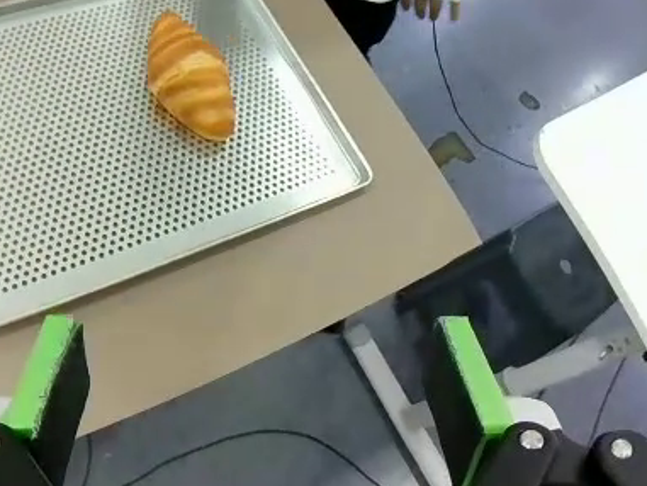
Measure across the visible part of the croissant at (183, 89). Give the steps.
Physical span ≈ 7.3 cm
Endpoints: (163, 111), (218, 51)
Span in pixels = √((218 - 163)² + (111 - 51)²) = 81 px
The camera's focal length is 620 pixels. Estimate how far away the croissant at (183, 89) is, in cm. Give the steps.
Depth = focal length × physical span / span in pixels = 620 × 7.3 / 81 = 55.9 cm
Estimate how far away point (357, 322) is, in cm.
144.6
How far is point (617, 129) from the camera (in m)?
0.727
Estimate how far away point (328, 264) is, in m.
0.525
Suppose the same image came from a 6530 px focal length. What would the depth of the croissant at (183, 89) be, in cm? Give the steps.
Depth = focal length × physical span / span in pixels = 6530 × 7.3 / 81 = 588.5 cm
